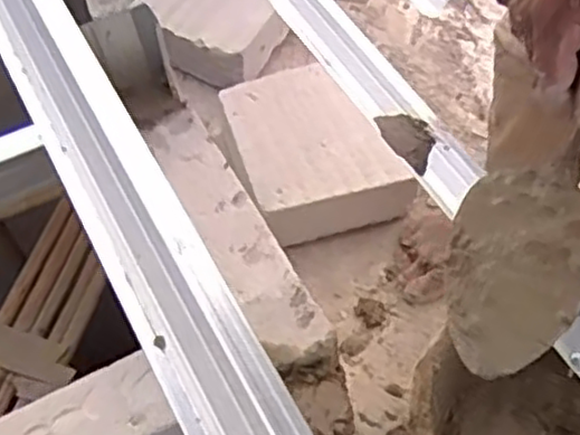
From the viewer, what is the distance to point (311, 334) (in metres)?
0.642

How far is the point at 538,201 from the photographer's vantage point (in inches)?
16.18

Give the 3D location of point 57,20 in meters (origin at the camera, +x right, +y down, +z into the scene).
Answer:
(-0.150, -0.127, 0.506)

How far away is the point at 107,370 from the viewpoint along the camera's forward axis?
63.8cm

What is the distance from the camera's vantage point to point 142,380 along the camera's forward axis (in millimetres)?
630

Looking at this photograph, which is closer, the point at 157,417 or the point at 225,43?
the point at 157,417

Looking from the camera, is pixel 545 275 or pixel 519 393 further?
pixel 519 393

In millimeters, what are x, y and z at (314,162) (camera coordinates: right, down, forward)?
(31, -69, 967)

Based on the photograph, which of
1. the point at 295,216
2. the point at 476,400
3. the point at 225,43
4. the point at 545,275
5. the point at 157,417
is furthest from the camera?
the point at 225,43

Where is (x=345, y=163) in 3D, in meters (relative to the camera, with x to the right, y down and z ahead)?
(0.070, -0.067, 0.961)

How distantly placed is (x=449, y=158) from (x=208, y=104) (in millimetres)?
624

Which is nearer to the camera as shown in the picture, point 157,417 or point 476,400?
point 157,417

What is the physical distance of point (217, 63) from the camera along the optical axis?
109.8 centimetres

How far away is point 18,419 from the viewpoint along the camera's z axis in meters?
0.611

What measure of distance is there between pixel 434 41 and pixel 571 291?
2.843ft

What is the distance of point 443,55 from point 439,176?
0.694 meters

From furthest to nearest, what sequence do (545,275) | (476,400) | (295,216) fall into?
(295,216)
(476,400)
(545,275)

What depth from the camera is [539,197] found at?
0.413 metres

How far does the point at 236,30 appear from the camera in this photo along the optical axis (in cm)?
112.5

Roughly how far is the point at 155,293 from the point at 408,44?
0.938 meters

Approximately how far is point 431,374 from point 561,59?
0.352m

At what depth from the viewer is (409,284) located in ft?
3.091

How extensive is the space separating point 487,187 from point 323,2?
28.1cm
